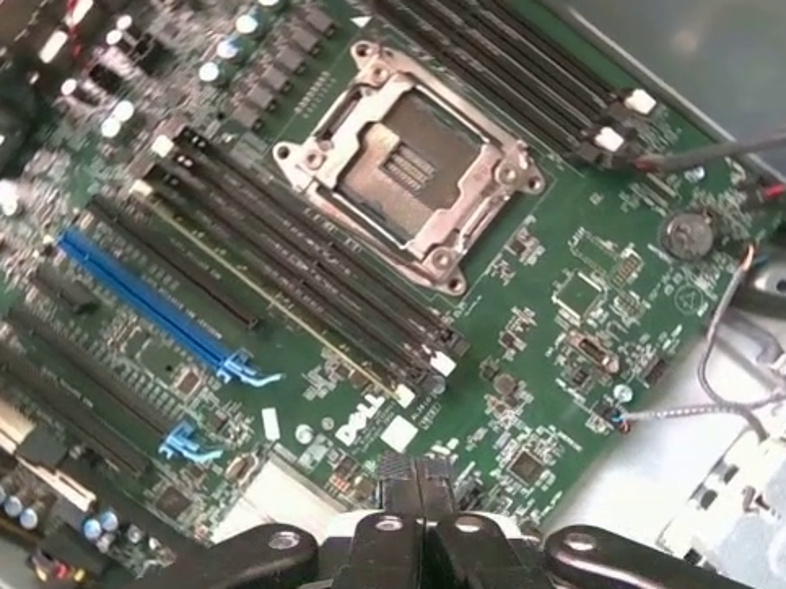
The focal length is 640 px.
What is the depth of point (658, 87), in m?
0.27
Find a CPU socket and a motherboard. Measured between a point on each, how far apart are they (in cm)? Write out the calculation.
CPU socket: pixel (404, 163), depth ≈ 27.8 cm
Motherboard: pixel (321, 231), depth ≈ 27.6 cm
Difference in the image plane ≈ 4.6 cm
Depth difference = 27.8 - 27.6 = 0.2 cm
Straight-line distance = √(difference in the image plane² + depth difference²) = √(4.6² + 0.2²) = 4.6 cm
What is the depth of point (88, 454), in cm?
27.9
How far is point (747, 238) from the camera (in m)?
0.28
